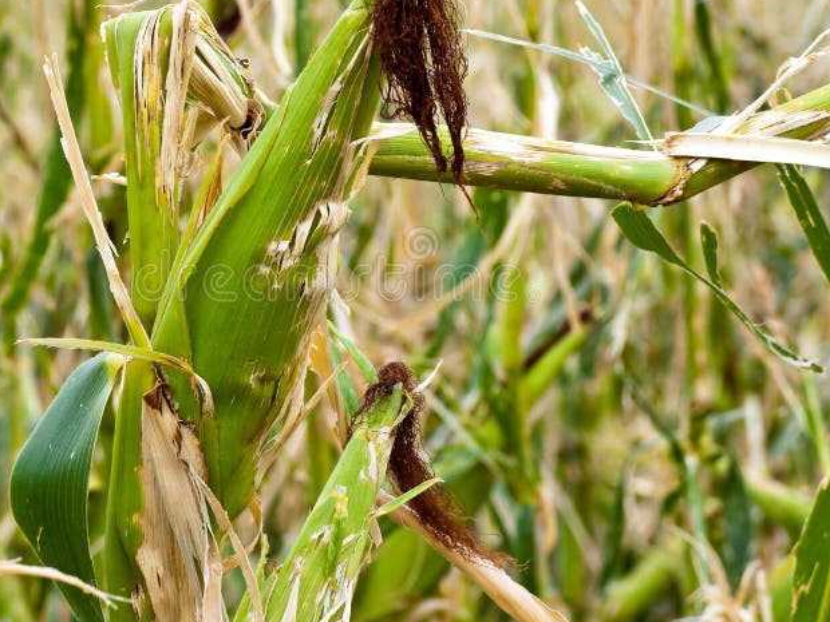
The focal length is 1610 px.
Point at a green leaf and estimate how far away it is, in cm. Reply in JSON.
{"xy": [657, 245], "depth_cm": 71.4}
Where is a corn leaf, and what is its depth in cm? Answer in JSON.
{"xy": [64, 484], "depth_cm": 65.6}
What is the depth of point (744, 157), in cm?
65.5
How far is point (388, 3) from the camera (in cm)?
61.3
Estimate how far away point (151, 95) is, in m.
0.65
